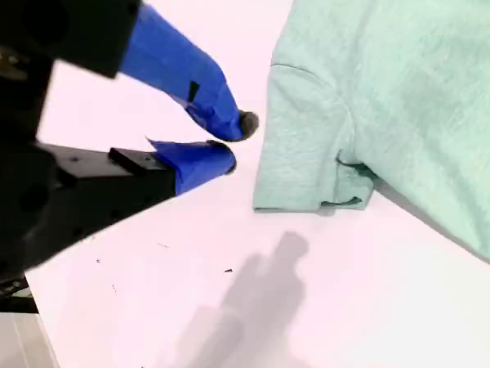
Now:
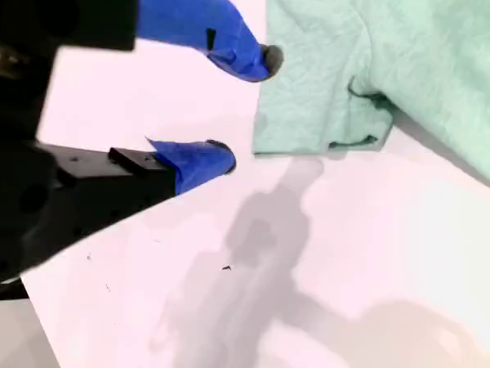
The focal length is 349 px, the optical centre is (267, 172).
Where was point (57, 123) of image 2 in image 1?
[81, 138]
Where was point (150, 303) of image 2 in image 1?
[155, 304]
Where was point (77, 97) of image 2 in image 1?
[102, 116]
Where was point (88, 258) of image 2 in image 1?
[97, 261]
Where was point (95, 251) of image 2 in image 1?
[106, 255]
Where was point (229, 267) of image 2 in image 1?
[231, 270]
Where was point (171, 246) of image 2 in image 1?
[180, 251]
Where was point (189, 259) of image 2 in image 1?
[195, 263]
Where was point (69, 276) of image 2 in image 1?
[77, 278]
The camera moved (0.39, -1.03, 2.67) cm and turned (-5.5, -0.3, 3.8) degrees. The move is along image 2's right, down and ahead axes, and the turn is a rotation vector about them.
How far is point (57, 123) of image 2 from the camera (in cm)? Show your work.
Same point in image 1: (81, 138)
Lens distortion: too large to triangulate
Depth by eye ≈ 33.0 cm
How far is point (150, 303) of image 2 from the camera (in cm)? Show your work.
Same point in image 1: (155, 304)
Lens distortion: too large to triangulate
Depth by eye ≈ 21.1 cm
